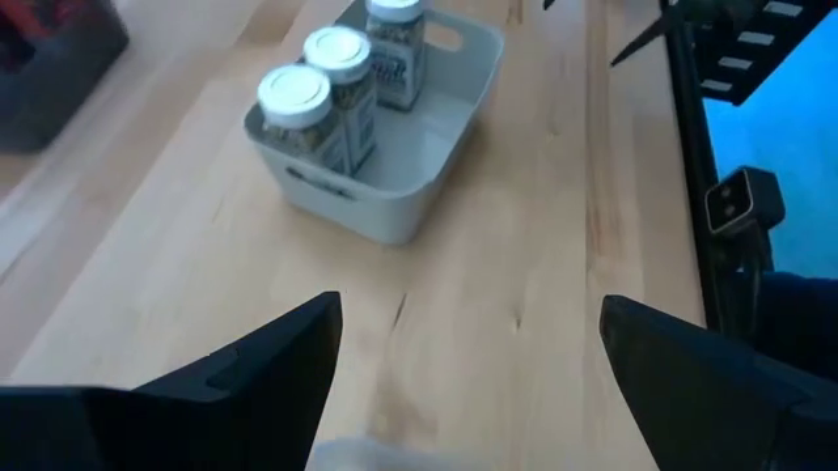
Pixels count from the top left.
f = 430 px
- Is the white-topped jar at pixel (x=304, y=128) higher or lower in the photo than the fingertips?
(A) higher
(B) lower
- A
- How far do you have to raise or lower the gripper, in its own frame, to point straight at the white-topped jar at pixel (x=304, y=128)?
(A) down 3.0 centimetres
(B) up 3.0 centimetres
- B
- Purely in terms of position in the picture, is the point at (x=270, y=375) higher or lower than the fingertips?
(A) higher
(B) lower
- B
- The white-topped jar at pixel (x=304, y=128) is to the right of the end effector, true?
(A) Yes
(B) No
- B
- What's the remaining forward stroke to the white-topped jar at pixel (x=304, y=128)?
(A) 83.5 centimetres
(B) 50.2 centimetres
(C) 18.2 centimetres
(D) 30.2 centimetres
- C
